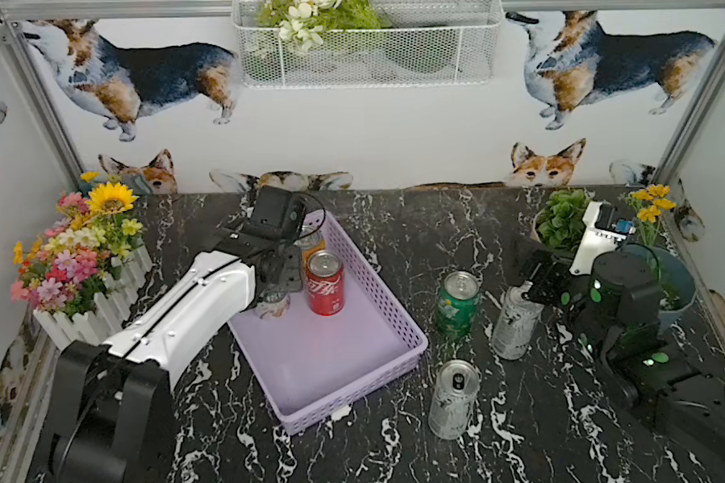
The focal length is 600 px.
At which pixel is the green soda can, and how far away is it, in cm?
(456, 307), 95.5 cm
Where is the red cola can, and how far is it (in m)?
(326, 268), 0.975 m
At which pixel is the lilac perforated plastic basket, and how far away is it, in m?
(318, 366), 1.064 m
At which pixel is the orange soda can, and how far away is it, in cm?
(311, 238), 101.3 cm
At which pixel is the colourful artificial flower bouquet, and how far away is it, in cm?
(64, 270), 89.3 cm
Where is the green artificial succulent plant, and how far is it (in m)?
(562, 221), 0.998 m
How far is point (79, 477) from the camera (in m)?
0.495
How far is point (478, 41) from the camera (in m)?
0.992
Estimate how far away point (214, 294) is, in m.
0.593
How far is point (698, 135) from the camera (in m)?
1.143
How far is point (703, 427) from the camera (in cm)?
54.2
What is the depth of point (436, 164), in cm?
124.2
